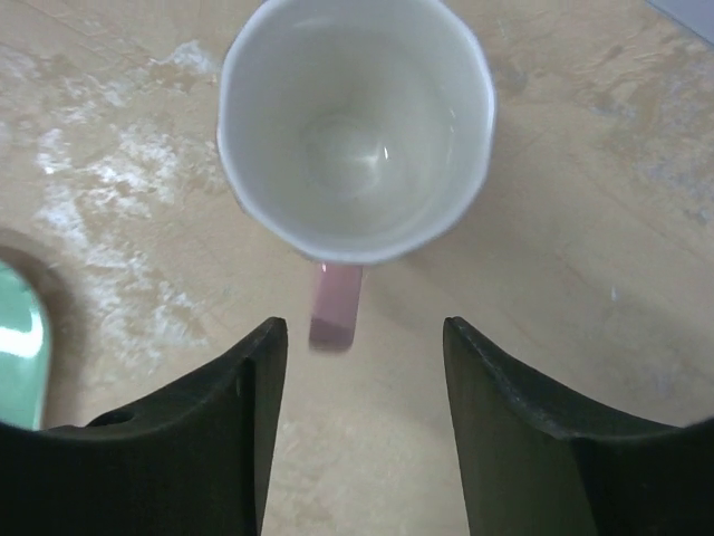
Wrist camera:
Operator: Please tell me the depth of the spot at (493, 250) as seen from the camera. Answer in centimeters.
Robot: 26.5 cm
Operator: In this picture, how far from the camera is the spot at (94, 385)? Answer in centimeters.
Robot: 25.6 cm
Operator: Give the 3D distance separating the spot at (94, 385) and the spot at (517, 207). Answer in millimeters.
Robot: 245 mm
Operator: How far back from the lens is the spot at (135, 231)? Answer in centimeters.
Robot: 24.8 cm
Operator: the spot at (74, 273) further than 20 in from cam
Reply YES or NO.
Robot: NO
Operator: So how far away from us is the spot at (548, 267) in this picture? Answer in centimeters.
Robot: 26.9 cm
